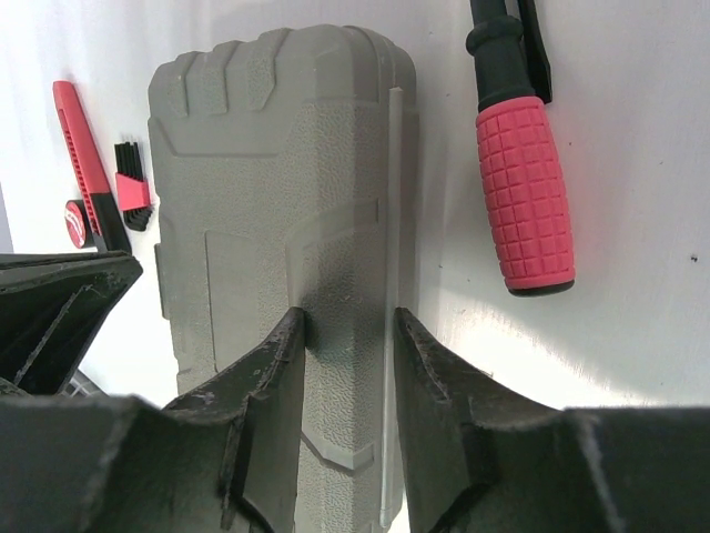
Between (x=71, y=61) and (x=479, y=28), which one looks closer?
(x=479, y=28)

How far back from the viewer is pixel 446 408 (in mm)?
69

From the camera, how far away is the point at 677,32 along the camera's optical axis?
10.7cm

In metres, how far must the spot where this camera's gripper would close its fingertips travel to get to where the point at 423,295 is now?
0.035

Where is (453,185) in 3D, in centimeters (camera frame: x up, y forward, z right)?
(2.8, 15.3, 3.4)

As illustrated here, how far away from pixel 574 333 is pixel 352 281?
73 mm

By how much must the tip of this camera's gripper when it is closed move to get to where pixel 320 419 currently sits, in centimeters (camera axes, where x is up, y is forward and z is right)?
(-3.8, 0.5, -1.2)

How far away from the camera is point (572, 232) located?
132mm

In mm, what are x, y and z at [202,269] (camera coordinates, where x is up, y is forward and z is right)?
(-1, 179, -65)

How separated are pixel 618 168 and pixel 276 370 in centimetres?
10.7

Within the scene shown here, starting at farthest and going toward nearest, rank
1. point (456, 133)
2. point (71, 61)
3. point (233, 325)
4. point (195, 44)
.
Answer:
point (71, 61) > point (195, 44) > point (233, 325) > point (456, 133)

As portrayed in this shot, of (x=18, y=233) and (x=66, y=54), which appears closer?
(x=66, y=54)

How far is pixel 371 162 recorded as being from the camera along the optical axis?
0.126 m

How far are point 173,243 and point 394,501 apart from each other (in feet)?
0.462

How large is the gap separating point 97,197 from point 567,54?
0.332m

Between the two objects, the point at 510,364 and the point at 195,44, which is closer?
the point at 510,364

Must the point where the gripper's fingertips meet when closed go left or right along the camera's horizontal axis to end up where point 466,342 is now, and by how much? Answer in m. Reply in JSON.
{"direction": "right", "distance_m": 0.043}

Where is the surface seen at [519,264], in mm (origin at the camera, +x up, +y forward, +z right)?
(0, 123, 46)

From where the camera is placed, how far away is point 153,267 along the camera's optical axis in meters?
0.316

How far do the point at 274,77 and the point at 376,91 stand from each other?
0.109ft

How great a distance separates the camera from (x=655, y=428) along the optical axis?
0.033 m

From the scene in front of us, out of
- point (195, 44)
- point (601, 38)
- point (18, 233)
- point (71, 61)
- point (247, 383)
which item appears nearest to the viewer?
point (247, 383)

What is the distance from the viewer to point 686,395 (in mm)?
122

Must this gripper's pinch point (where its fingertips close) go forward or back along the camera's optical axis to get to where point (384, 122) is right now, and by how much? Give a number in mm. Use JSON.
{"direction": "back", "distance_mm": 23}

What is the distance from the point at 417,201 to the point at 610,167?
6.2 centimetres

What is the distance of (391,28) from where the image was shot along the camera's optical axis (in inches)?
6.15

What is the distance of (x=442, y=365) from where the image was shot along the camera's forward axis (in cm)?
9.4
